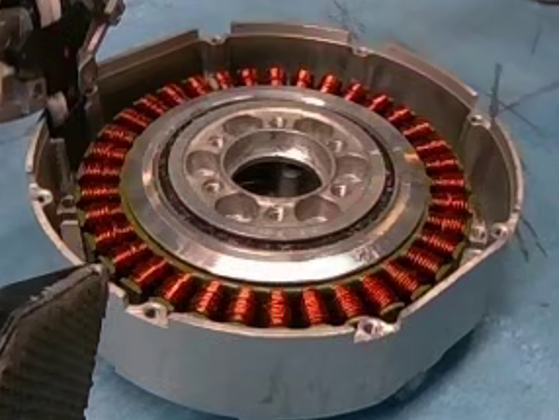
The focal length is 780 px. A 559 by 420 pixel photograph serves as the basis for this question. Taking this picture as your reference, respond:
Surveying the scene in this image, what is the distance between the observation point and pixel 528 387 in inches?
5.95

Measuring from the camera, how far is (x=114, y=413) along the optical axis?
144 millimetres

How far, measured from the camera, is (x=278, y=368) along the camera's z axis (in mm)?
128

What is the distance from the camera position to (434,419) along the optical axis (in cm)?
14.6

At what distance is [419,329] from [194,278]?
4.1 cm

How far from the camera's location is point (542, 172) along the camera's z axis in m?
0.204

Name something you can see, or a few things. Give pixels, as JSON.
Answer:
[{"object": "housing", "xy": [282, 188]}]

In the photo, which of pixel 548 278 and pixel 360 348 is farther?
pixel 548 278

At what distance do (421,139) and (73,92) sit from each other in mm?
74

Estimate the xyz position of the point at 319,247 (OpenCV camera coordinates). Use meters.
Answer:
(0.007, 0.007, 0.143)

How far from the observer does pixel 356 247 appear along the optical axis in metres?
0.143

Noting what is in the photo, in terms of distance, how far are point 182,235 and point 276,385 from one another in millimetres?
33

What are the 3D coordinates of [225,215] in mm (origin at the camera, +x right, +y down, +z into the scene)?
(-10, 1, 146)

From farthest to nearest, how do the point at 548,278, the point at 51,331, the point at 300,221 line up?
the point at 548,278, the point at 300,221, the point at 51,331

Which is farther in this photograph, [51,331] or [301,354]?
[301,354]

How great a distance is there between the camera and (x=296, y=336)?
123 millimetres

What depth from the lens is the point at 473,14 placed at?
270mm

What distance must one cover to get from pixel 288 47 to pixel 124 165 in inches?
2.20
